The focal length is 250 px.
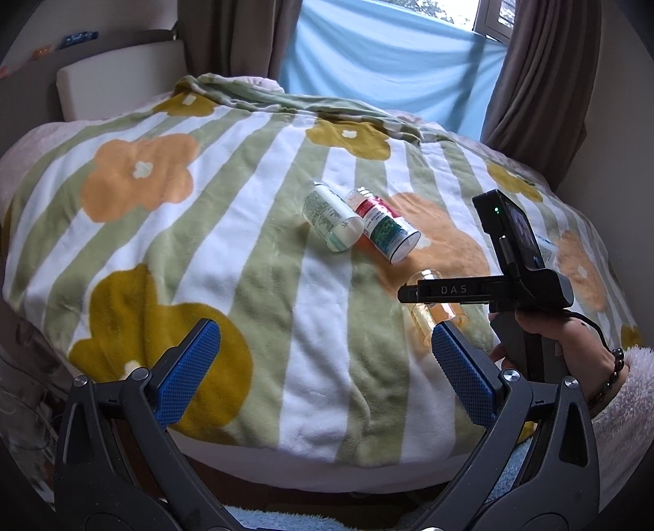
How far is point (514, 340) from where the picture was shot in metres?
0.162

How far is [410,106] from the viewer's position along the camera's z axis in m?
1.065

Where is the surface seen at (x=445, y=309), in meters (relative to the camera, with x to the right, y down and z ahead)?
(0.127, 0.062, 0.246)

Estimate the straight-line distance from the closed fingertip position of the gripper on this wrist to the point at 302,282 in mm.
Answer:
178

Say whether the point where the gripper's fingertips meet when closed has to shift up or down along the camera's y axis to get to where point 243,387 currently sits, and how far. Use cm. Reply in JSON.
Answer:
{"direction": "down", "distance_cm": 9.5}

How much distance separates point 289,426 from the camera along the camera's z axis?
0.641 feet

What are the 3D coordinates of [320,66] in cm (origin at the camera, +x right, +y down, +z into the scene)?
(-3.6, -88.4, 97.4)

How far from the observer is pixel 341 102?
746 mm

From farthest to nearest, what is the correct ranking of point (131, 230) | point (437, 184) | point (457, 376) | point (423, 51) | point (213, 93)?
1. point (423, 51)
2. point (213, 93)
3. point (437, 184)
4. point (131, 230)
5. point (457, 376)

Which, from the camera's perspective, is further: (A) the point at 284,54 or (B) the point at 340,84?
(B) the point at 340,84

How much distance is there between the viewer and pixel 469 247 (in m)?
0.411

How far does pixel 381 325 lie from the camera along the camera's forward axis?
28.5cm

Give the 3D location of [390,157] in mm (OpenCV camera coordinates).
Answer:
(164, -245, 614)

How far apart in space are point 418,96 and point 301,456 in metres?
1.366

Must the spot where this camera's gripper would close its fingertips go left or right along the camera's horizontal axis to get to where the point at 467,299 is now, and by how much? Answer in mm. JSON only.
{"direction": "right", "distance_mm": 112}

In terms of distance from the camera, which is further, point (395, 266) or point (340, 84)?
point (340, 84)

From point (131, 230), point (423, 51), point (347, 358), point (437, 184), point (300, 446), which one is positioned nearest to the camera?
point (300, 446)

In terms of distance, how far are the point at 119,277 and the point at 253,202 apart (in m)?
0.247

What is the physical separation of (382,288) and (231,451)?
269 mm

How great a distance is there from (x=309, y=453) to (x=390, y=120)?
0.831 m

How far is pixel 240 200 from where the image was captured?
1.332 ft

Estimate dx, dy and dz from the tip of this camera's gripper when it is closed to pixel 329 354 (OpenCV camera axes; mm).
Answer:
(2, 74, 118)

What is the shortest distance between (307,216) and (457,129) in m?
1.209

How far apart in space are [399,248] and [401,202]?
0.623 feet

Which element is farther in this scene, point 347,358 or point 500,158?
point 500,158

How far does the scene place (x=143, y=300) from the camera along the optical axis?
0.224 metres

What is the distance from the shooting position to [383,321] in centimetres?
29.0
